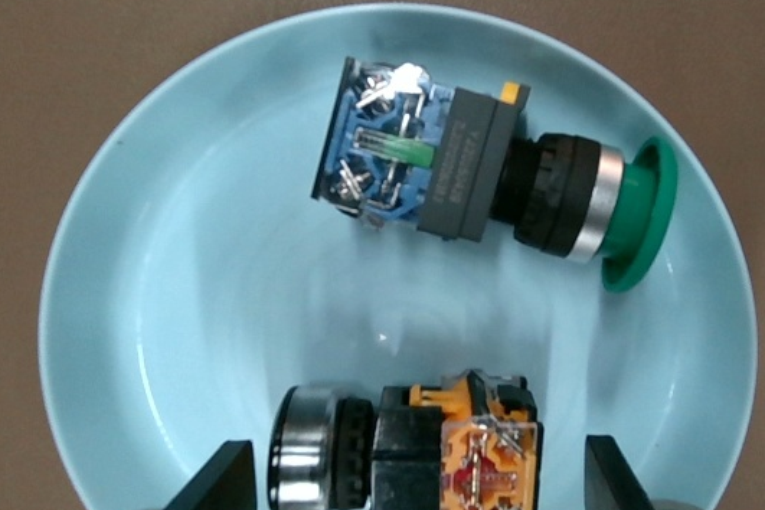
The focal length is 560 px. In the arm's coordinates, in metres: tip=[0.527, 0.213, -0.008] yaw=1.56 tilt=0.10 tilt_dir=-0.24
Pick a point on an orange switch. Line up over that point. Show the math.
Orange switch: at (412, 463)
Where the gripper would land: (423, 449)
Error right in the picture ~ 0.000 m
Error up in the picture ~ 0.012 m, after correcting for the viewing angle (in raw pixels, the point is below the landing spot)
Picture right, in the arm's axes = (cos(yaw), sin(yaw)) = (cos(1.56), sin(1.56)) = (0.011, 1.000)
Picture up, in the arm's axes = (-sin(yaw), cos(yaw)) = (-1.000, 0.011)
Move = error right * picture right + error up * picture up = 0.000 * (0.011, 1.000) + 0.012 * (-1.000, 0.011) = (-0.012, 0.000) m
New position = tip + move = (0.527, 0.213) + (-0.012, 0.000) = (0.515, 0.213) m
Distance to move = sqrt((-0.012)**2 + 0.000**2) = 0.012 m
Already lined up (within 0.02 m)? 0.012 < 0.02, so yes
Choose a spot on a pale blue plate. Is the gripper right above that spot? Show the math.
Pale blue plate: at (166, 262)
Where the gripper would land: (423, 449)
Error right in the picture ~ -0.071 m
Error up in the picture ~ 0.057 m
Picture right, in the arm's axes = (cos(yaw), sin(yaw)) = (cos(1.56), sin(1.56)) = (0.011, 1.000)
Picture up, in the arm's axes = (-sin(yaw), cos(yaw)) = (-1.000, 0.011)
Move = error right * picture right + error up * picture up = -0.071 * (0.011, 1.000) + 0.057 * (-1.000, 0.011) = (-0.058, -0.070) m
New position = tip + move = (0.527, 0.213) + (-0.058, -0.070) = (0.469, 0.143) m
Distance to move = sqrt((-0.058)**2 + (-0.070)**2) = 0.091 m
Lined up (within 0.02 m)? 0.091 >= 0.02, so no
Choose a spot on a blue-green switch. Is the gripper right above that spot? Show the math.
Blue-green switch: at (483, 167)
Where the gripper would land: (423, 449)
Error right in the picture ~ 0.018 m
Error up in the picture ~ 0.083 m
Picture right, in the arm's axes = (cos(yaw), sin(yaw)) = (cos(1.56), sin(1.56)) = (0.011, 1.000)
Picture up, in the arm's axes = (-sin(yaw), cos(yaw)) = (-1.000, 0.011)
Move = error right * picture right + error up * picture up = 0.018 * (0.011, 1.000) + 0.083 * (-1.000, 0.011) = (-0.083, 0.019) m
New position = tip + move = (0.527, 0.213) + (-0.083, 0.019) = (0.444, 0.232) m
Distance to move = sqrt((-0.083)**2 + 0.019**2) = 0.085 m
Lined up (within 0.02 m)? 0.085 >= 0.02, so no
